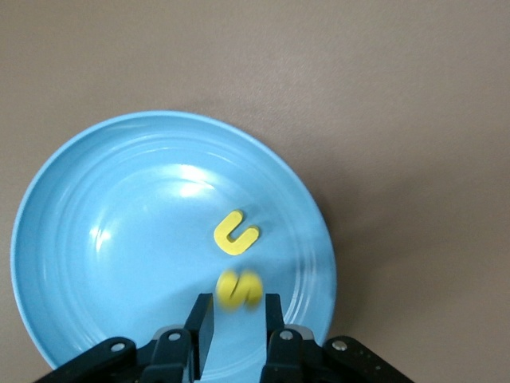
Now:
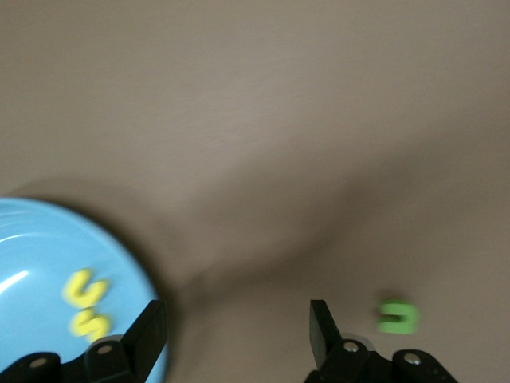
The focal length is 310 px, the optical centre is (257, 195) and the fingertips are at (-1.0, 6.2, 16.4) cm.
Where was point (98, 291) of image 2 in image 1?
[247, 241]
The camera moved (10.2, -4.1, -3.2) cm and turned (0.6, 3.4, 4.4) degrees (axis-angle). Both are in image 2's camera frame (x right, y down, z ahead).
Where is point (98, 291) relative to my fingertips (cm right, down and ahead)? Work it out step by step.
Match in image 1: (247, 241)
Lens distortion: small
Without the rotation = (247, 241) rotated by (-0.6, -3.4, -4.4) degrees = (232, 246)
Parallax in x = 232 - 98 = 134 px
Pixels from centre = 232 - 257 = -25 px
Depth = (focal length · move right - pixels from centre · move ahead) / parallax = (310 · 10.2 - (-25) · (-3.2)) / 134 = (3162 - 80) / 134 = 3082 / 134 = 23.0 cm
Right of the camera = (x - centre x) · depth / focal length = (98 - 257) · 23.0 / 310 = -11.8 cm
Down from the camera = (y - centre y) · depth / focal length = (291 - 195) · 23.0 / 310 = 7.1 cm
Offset = (right, down, depth) - fingertips = (-11.8, 7.1, 23.0) - (-1.0, 6.2, 16.4) = (-10.8, 0.9, 6.6) cm
Between the fingers? no
